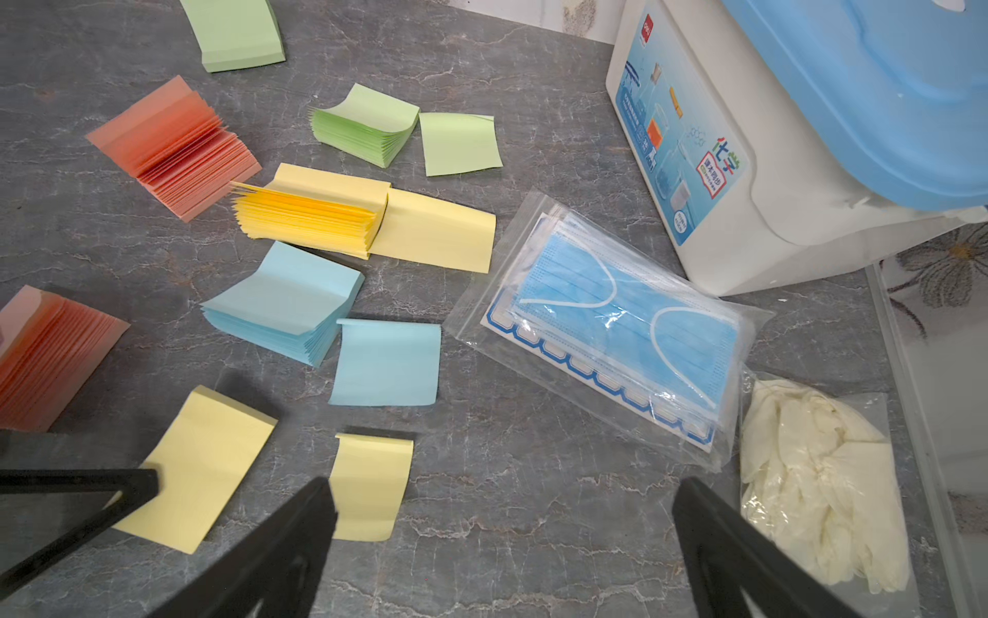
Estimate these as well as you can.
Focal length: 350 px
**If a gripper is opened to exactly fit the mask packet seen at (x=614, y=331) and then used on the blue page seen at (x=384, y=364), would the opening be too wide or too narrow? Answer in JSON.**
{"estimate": "too wide"}

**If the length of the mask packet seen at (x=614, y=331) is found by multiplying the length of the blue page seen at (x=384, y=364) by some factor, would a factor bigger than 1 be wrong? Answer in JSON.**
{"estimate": "no"}

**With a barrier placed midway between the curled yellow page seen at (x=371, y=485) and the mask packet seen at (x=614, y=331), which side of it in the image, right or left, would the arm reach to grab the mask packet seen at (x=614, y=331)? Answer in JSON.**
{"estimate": "right"}

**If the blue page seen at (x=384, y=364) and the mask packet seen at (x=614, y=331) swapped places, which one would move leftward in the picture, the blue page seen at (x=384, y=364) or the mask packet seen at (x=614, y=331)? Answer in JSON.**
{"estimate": "the mask packet"}

